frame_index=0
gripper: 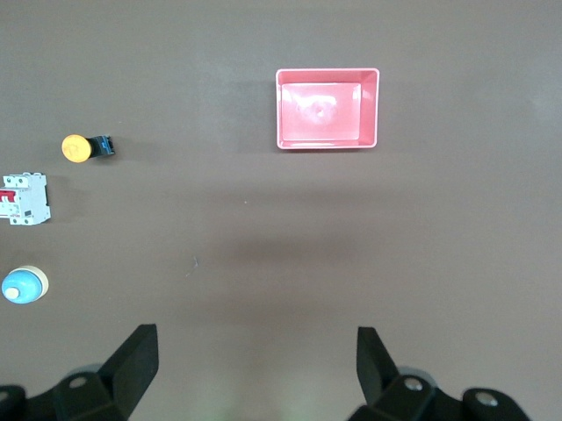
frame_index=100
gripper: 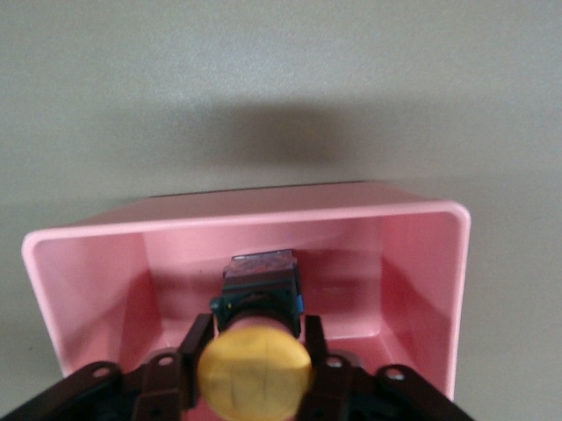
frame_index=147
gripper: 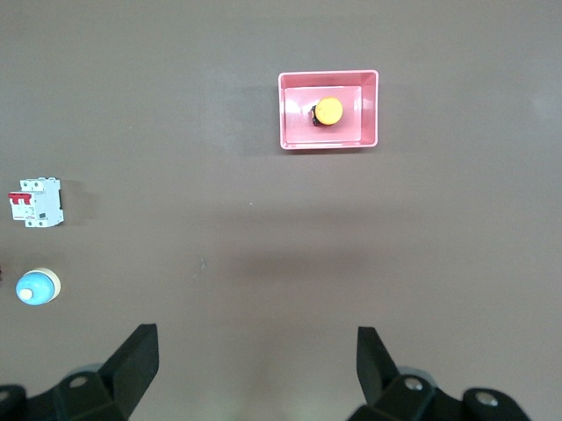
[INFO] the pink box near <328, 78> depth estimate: 0.514 m
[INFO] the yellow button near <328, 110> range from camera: 0.485 m
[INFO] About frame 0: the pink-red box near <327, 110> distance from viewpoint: 0.546 m
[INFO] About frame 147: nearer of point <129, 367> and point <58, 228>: point <129, 367>
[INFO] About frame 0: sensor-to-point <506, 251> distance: 0.609 m
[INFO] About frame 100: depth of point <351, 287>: 0.196 m
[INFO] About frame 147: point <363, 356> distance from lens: 0.134 m
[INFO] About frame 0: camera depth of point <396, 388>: 0.103 m
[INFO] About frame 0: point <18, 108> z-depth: 0.536 m
